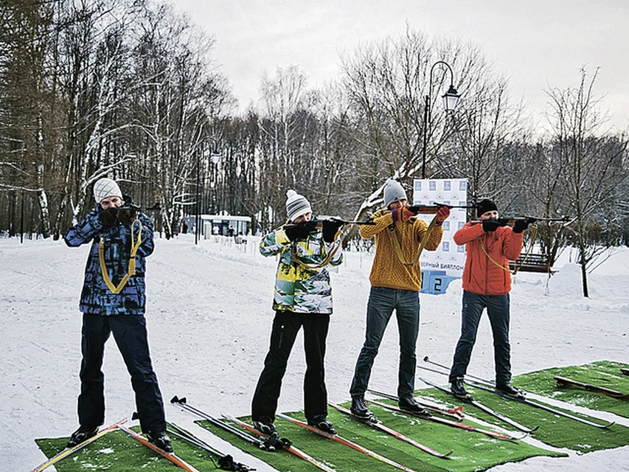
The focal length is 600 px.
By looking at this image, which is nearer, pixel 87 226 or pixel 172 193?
pixel 87 226

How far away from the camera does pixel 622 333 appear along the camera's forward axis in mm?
9599

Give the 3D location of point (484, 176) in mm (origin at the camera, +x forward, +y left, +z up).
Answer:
(21559, -6057, 2120)

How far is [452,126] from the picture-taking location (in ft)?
71.1

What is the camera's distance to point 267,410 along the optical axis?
457 centimetres

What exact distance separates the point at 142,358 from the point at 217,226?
4941 centimetres

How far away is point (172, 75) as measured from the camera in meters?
37.6

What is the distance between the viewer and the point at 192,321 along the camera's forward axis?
31.6 ft

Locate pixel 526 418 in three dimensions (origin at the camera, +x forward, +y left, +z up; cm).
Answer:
(524, -184, -158)

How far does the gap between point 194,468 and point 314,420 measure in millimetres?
1188

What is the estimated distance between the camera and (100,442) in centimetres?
421

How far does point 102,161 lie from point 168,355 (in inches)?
1501

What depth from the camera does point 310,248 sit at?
15.3 ft

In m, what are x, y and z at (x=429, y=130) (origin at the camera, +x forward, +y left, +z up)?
(21.81, -4.16, 3.82)

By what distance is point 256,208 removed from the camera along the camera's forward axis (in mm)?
56222

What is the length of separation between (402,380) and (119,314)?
251 centimetres

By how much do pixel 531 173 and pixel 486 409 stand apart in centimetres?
2315

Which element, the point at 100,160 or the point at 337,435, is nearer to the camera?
the point at 337,435

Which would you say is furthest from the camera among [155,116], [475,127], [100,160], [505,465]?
[100,160]

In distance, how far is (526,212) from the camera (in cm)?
3092

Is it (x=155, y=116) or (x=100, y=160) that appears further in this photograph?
(x=100, y=160)

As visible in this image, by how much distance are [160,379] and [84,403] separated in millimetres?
1901

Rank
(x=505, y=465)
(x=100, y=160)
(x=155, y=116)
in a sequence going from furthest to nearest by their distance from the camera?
(x=100, y=160) > (x=155, y=116) > (x=505, y=465)
